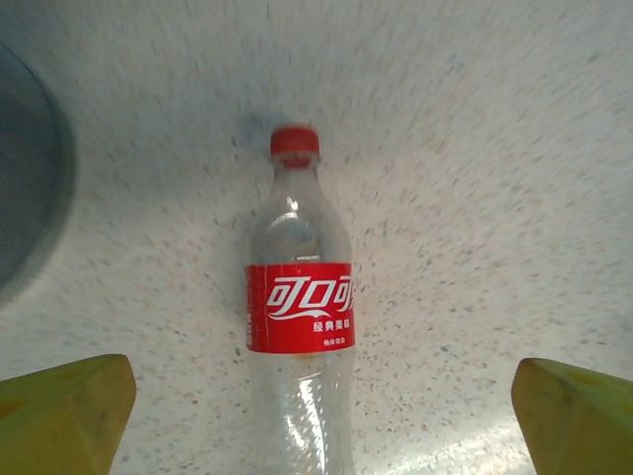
What distance separates the red cap at (289, 138) from the camera?
22.5 cm
What distance separates the plastic bottle at (300, 336) from the camera?
19.3 cm
How far should you strafe to line up with the plastic bottle at (300, 336)?
1.1 cm left
Tell me the sideways distance I'd have to cover to line up with the red cap at (289, 138).
2.0 cm left
